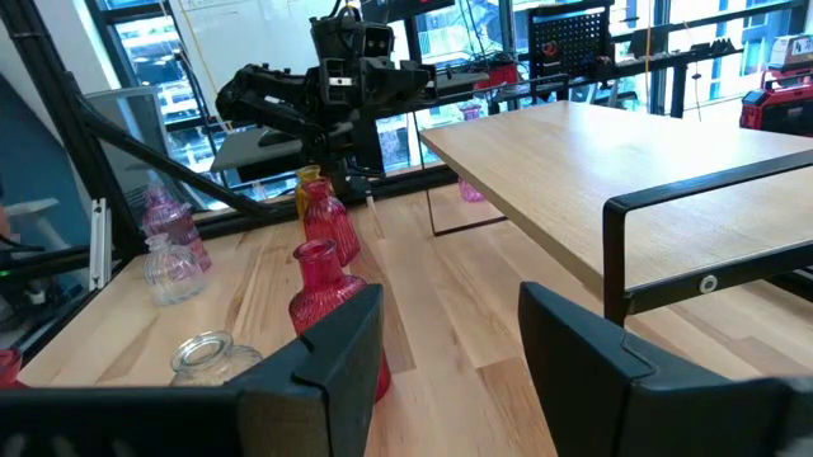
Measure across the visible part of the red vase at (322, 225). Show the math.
Physical size: about 5.6 cm
Edge pixels: (305, 232), (347, 216)
Size in the image = sqrt((347 - 305)^2 + (232 - 216)^2) = 45 px
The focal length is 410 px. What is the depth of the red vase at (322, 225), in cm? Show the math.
Distance = focal length * physical size / size in the image = 410 * 5.6 / 45 = 51.0 cm
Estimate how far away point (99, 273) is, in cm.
61.9
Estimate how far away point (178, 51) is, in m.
2.908
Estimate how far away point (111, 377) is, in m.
0.399
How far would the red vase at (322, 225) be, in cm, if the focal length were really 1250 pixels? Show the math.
Distance = focal length * physical size / size in the image = 1250 * 5.6 / 45 = 155.6 cm
